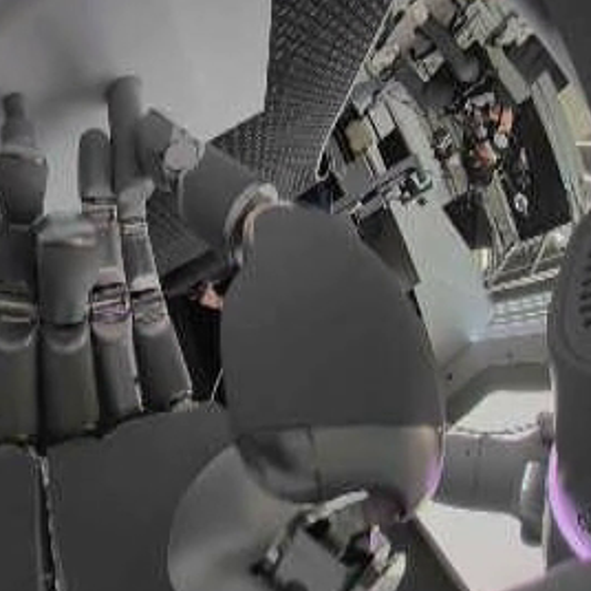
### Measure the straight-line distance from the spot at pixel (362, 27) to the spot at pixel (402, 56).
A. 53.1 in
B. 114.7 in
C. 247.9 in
B

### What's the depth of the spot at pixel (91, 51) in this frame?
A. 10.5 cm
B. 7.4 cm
B

